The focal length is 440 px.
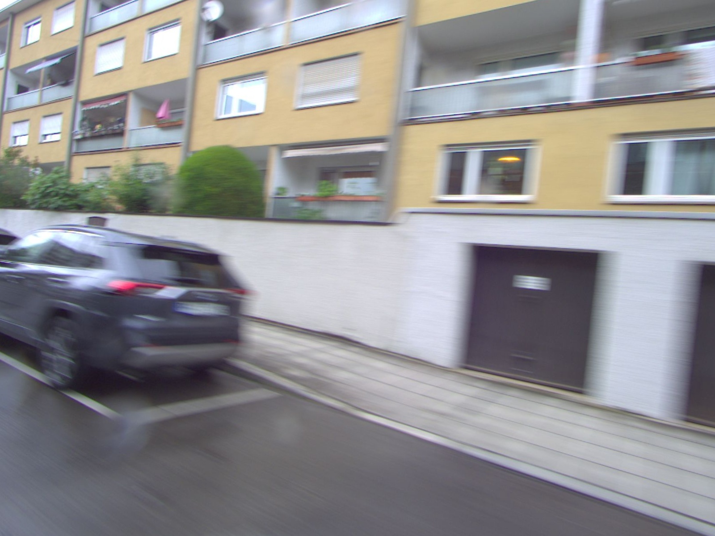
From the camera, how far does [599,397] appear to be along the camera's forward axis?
6.04 metres

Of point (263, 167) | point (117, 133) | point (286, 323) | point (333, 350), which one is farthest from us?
point (117, 133)

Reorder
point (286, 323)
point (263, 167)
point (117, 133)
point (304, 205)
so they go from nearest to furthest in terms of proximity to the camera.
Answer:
1. point (286, 323)
2. point (304, 205)
3. point (263, 167)
4. point (117, 133)

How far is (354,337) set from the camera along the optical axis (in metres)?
8.45

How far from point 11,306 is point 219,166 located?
7.75 metres

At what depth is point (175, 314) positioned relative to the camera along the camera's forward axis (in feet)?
15.3

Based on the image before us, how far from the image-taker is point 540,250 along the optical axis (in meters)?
6.66

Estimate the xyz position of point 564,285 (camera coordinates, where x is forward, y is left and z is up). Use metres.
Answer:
(6.63, -3.18, -0.26)

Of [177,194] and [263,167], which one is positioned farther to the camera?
[263,167]

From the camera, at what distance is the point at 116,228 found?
13443 millimetres

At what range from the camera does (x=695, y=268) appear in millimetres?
5739

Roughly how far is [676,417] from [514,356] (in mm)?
2253

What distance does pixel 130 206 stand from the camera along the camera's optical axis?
1325 cm

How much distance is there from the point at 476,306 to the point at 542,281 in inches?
45.0

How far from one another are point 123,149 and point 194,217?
10559 millimetres

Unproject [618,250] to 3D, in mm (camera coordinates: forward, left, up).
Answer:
(6057, -3684, 236)

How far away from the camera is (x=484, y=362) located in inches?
286

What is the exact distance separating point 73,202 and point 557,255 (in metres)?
15.6

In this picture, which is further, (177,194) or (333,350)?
(177,194)

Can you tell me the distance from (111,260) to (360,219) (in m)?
8.39

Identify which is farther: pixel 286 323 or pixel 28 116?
pixel 28 116

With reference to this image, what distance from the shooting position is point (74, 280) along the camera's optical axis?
4.86 m

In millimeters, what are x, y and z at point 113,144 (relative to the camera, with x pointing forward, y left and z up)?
(20519, 10940, 5338)
